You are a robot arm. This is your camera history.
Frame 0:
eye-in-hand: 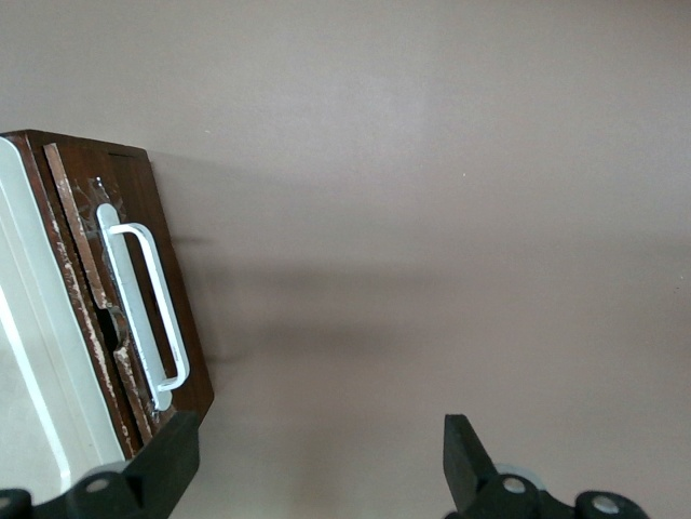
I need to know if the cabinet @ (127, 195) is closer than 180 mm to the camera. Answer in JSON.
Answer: {"estimate": false}
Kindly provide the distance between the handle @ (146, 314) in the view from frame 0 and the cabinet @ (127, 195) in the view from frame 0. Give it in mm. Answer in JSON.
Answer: {"estimate_mm": 130}
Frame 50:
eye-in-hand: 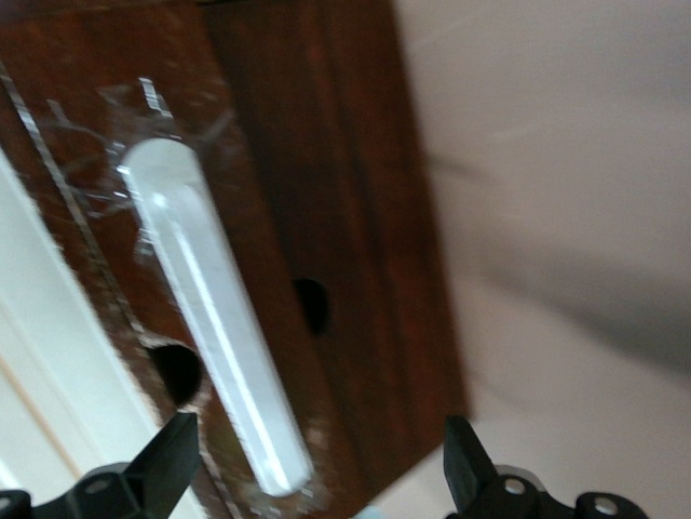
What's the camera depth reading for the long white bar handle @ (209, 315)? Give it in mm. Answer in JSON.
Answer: {"estimate_mm": 208}
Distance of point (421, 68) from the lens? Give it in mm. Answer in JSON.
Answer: {"estimate_mm": 245}
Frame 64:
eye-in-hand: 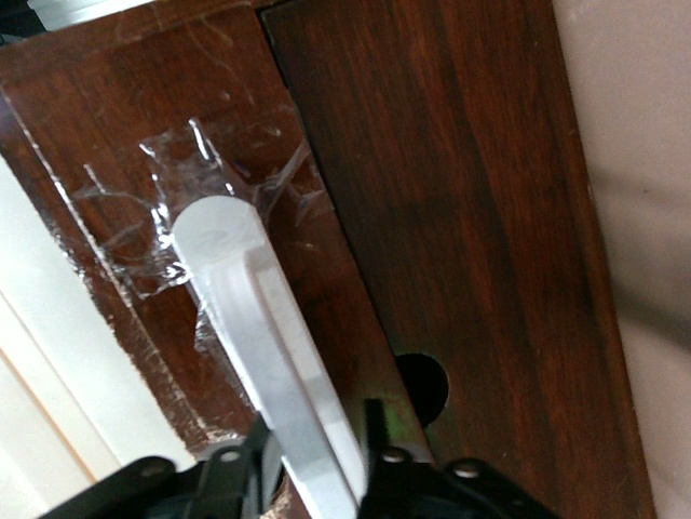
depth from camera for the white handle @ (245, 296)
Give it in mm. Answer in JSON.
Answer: {"estimate_mm": 120}
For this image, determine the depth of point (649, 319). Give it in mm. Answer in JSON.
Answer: {"estimate_mm": 193}
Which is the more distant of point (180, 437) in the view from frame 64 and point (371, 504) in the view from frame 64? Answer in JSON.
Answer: {"estimate": "point (180, 437) in the view from frame 64"}
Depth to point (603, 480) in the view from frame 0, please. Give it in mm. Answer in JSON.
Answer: {"estimate_mm": 672}
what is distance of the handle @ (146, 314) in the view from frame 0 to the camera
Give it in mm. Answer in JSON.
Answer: {"estimate_mm": 427}
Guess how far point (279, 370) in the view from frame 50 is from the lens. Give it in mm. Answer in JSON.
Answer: {"estimate_mm": 243}
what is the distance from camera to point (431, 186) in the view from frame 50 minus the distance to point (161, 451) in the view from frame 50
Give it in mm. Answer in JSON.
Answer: {"estimate_mm": 166}
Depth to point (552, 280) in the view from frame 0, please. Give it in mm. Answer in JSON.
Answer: {"estimate_mm": 587}
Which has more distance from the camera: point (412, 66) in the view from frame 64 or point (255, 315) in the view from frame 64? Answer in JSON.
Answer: {"estimate": "point (412, 66) in the view from frame 64"}
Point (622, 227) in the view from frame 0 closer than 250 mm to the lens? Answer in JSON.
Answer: {"estimate": false}
